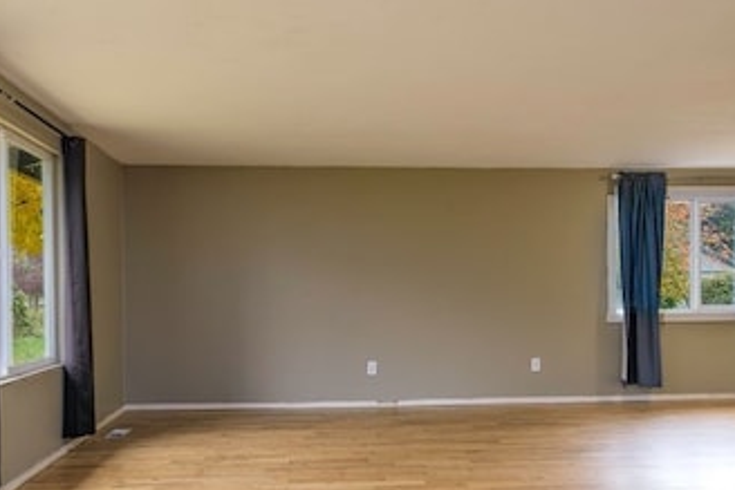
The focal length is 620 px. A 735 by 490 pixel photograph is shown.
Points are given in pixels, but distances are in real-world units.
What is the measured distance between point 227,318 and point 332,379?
1133 millimetres

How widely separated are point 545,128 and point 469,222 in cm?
152

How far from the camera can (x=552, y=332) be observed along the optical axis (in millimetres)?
5988

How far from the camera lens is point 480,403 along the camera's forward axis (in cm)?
582

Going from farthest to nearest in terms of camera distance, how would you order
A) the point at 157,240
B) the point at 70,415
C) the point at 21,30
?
the point at 157,240 > the point at 70,415 > the point at 21,30

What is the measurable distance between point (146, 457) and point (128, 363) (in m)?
1.83

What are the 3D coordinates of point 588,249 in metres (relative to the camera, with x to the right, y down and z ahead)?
(2.11, 0.06, 6.10)

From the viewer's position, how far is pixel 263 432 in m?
4.72

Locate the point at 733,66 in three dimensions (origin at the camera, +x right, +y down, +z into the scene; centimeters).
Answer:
(190, -92, 341)

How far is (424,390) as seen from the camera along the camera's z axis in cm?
583

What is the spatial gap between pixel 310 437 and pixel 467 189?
2.81 meters

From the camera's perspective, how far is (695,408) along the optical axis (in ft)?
18.5

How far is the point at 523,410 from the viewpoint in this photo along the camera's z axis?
556cm

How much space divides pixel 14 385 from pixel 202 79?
207 cm

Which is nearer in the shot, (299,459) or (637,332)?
(299,459)

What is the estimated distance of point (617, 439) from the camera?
454cm

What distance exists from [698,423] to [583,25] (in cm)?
366

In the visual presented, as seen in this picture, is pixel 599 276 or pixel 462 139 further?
pixel 599 276

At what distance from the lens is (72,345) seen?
4263 millimetres

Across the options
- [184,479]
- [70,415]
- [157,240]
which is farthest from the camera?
[157,240]

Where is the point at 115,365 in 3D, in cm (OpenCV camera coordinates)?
(-224, 108, 539)

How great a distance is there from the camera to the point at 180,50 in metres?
3.07

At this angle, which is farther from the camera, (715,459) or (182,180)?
(182,180)
